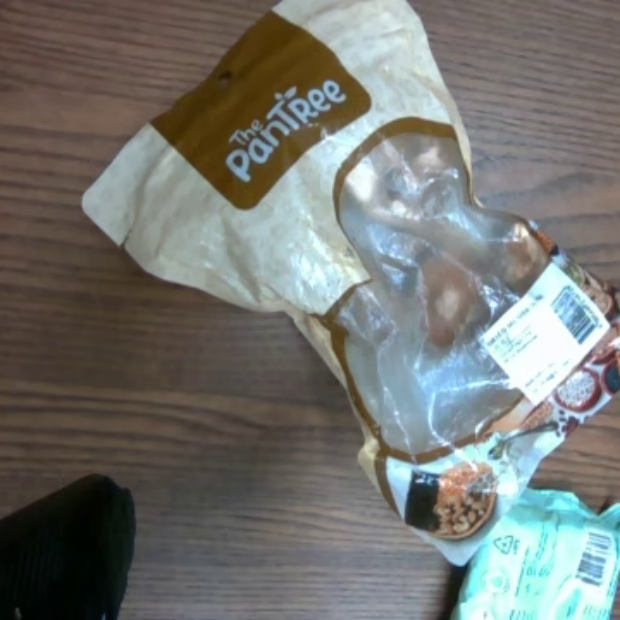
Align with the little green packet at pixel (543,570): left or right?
right
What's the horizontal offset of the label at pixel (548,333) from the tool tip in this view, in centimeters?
6.4 cm to the right
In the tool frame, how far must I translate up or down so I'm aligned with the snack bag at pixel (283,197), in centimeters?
2.1 cm up
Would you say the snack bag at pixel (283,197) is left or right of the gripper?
left
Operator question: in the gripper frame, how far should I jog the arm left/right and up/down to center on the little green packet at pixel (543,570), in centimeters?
6.9 cm to the right, 14.9 cm down
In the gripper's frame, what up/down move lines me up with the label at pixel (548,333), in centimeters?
3.8 cm down
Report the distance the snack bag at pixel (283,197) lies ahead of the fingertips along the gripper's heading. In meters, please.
0.126 m
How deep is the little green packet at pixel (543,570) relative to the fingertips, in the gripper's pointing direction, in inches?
4.2 in
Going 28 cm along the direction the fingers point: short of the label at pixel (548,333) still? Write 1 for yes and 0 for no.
0
